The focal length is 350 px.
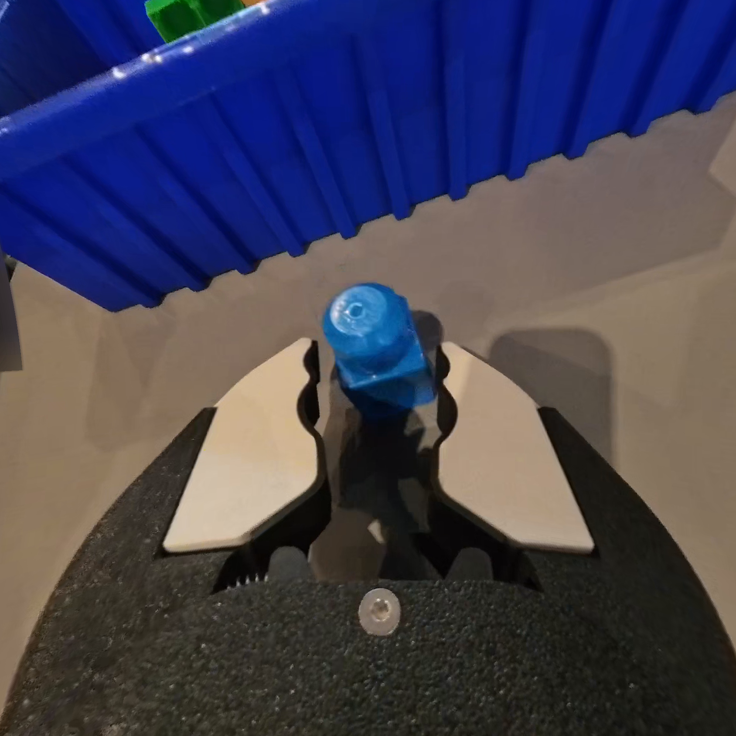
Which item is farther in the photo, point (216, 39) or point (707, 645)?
point (216, 39)

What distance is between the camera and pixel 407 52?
0.129m

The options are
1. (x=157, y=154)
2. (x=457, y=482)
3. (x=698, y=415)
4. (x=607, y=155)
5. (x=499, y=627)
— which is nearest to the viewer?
(x=499, y=627)

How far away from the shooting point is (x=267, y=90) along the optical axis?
0.131m

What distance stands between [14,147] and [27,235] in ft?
0.180

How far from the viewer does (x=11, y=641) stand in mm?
158

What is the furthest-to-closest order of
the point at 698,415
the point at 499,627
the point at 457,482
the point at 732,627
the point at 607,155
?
the point at 607,155
the point at 698,415
the point at 732,627
the point at 457,482
the point at 499,627

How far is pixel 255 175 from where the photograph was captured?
0.158 m

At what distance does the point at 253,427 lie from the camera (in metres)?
0.086

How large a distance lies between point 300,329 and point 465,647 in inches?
6.27

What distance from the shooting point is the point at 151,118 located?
0.414 ft

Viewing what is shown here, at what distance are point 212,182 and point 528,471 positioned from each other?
0.172m

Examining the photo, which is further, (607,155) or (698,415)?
(607,155)

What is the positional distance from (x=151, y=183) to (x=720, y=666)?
0.214 metres

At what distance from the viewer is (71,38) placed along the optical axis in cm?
27.3

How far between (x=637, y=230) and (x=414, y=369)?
0.131 m

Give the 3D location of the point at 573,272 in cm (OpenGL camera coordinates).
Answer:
(9.5, 4.4, -15.9)

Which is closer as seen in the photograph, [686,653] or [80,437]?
[686,653]

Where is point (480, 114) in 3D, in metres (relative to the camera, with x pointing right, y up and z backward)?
(0.051, 0.114, -0.158)

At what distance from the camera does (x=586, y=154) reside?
7.22 inches

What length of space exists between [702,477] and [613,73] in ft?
0.563

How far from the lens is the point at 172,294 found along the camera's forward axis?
0.222 m

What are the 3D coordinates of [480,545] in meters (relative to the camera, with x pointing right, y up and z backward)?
(0.021, -0.033, -0.065)
